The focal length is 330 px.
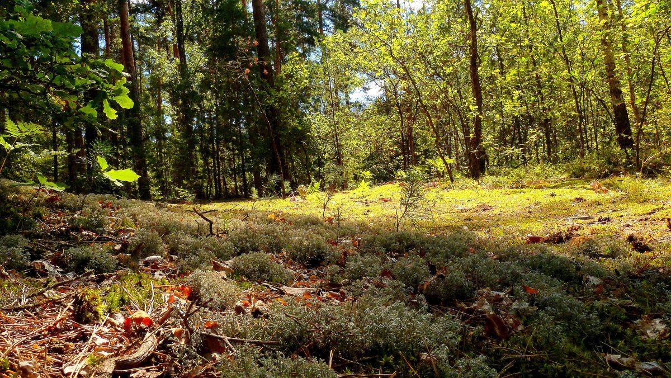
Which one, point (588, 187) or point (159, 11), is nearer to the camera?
point (588, 187)

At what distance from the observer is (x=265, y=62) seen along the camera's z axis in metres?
10.5

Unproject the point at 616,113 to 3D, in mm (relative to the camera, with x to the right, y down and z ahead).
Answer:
(7184, -1937, 8469)

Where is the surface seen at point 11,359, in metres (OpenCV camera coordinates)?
(-1.33, 0.70, 1.36)

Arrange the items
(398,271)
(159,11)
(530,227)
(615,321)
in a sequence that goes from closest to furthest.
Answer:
1. (615,321)
2. (398,271)
3. (530,227)
4. (159,11)

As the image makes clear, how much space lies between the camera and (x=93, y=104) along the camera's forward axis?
2.00 meters

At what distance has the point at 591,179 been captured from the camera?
7980 millimetres

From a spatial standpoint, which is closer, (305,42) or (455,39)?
(455,39)

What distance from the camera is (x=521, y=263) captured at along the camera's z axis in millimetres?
3236

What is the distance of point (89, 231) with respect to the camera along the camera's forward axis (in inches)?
139

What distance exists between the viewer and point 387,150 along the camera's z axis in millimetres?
24016

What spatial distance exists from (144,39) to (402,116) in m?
14.8

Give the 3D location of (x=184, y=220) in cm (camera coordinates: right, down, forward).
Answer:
(-213, 44, 468)

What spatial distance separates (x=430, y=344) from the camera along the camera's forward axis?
1.67m

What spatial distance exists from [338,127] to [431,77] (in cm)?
523

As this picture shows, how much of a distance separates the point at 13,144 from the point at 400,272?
3474 mm

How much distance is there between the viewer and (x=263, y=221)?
516cm

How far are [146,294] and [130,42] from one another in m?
11.0

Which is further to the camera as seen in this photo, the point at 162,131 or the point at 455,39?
the point at 162,131

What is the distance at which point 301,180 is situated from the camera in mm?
17984

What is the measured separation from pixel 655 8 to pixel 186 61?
54.6 ft

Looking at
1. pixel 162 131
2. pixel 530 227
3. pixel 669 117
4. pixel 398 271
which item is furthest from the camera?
pixel 162 131

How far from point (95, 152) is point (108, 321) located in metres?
2.91
